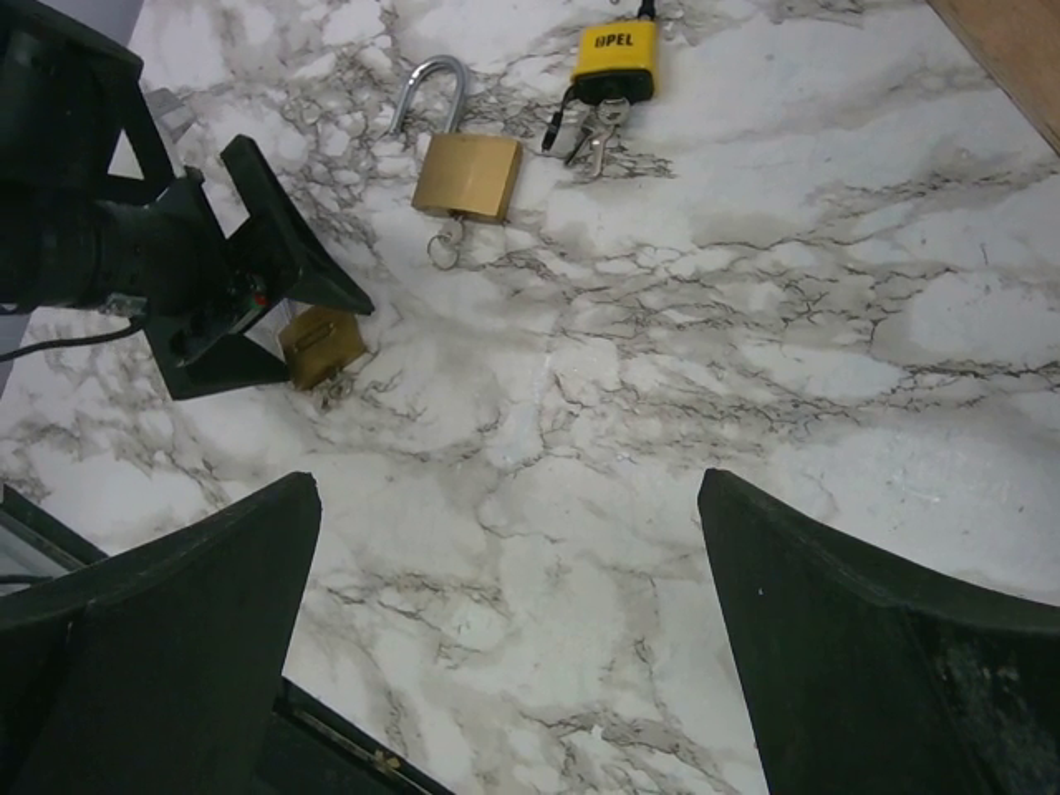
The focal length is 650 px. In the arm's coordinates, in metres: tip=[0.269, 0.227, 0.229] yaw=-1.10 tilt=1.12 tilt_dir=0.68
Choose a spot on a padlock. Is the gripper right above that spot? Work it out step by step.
Padlock: at (469, 173)
Spot straight below the gripper: (684, 514)
Offset right in the image ~ -0.117 m
Offset up in the image ~ 0.212 m
Image right, in the arm's axes = (cos(yaw), sin(yaw)) = (cos(-1.10), sin(-1.10)) = (0.454, -0.891)
Image up, in the arm's axes = (-sin(yaw), cos(yaw)) = (0.891, 0.454)
Move = offset right * image right + offset up * image up = -0.117 * (0.454, -0.891) + 0.212 * (0.891, 0.454) = (0.136, 0.200) m
Goal = tip + move = (0.269, 0.227) + (0.136, 0.200) = (0.405, 0.427) m
Length of the move = sqrt(0.136**2 + 0.200**2) = 0.242 m
Lined up (within 0.02 m)? 0.242 >= 0.02, so no
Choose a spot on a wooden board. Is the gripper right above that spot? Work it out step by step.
Wooden board: at (1011, 33)
Spot straight below the gripper: (684, 514)
Offset right in the image ~ 0.169 m
Offset up in the image ~ 0.218 m
Image right, in the arm's axes = (cos(yaw), sin(yaw)) = (cos(-1.10), sin(-1.10)) = (0.454, -0.891)
Image up, in the arm's axes = (-sin(yaw), cos(yaw)) = (0.891, 0.454)
Move = offset right * image right + offset up * image up = 0.169 * (0.454, -0.891) + 0.218 * (0.891, 0.454) = (0.271, -0.052) m
Goal = tip + move = (0.269, 0.227) + (0.271, -0.052) = (0.540, 0.175) m
Length of the move = sqrt(0.271**2 + (-0.052)**2) = 0.276 m
Lined up (within 0.02 m)? 0.276 >= 0.02, so no
